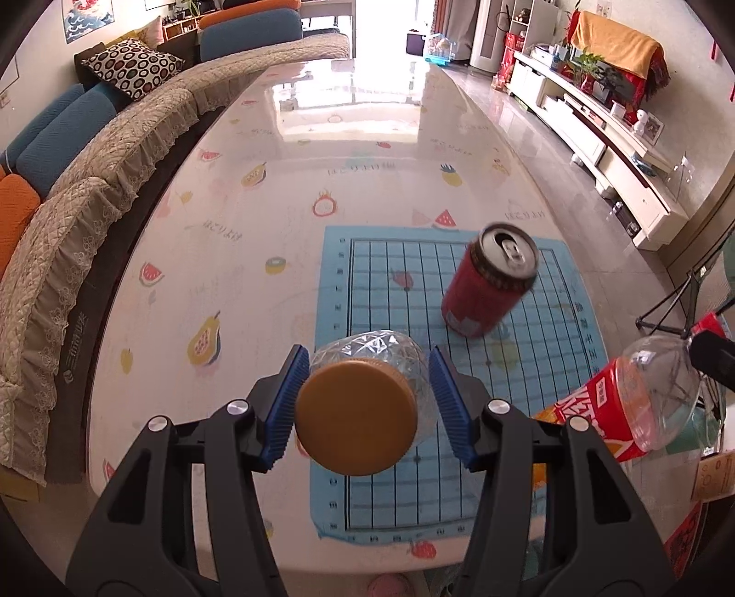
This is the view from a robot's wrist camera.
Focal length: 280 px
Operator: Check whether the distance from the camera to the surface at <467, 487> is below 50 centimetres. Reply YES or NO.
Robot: YES.
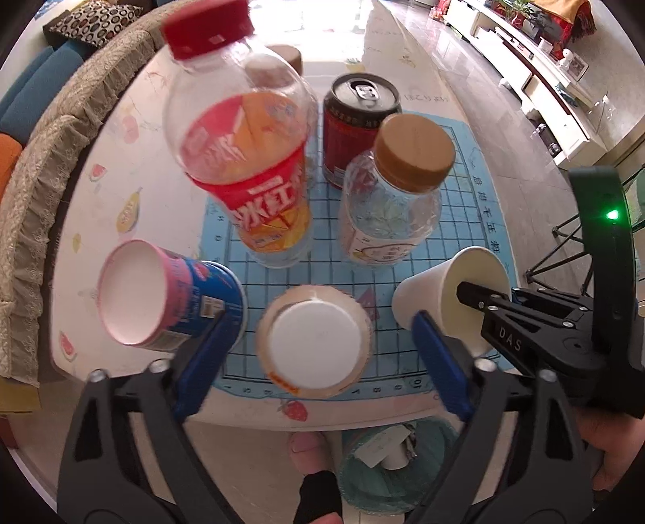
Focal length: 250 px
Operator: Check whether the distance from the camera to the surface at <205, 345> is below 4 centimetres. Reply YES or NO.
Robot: NO.
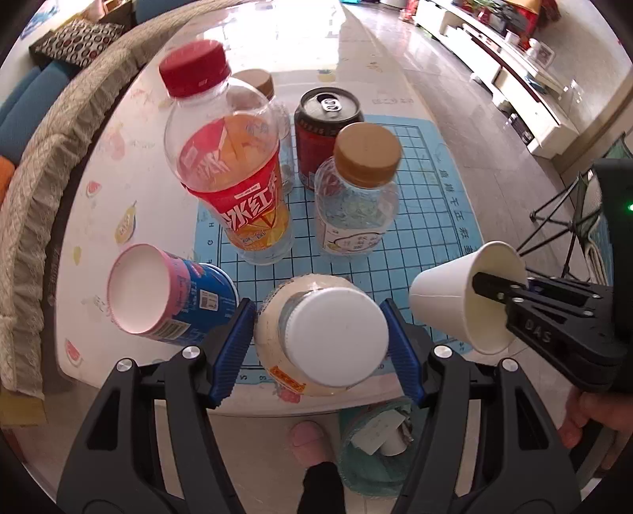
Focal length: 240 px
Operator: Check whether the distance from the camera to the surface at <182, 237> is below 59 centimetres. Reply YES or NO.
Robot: YES.
